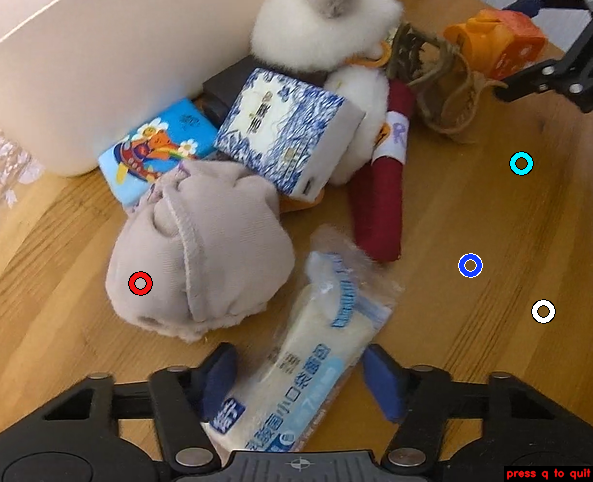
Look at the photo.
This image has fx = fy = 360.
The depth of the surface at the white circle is 169 mm.
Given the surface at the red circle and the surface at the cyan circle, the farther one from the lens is the surface at the cyan circle.
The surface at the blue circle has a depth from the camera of 179 mm.
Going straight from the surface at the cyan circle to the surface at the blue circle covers 93 mm.
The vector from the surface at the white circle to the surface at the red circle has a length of 205 mm.
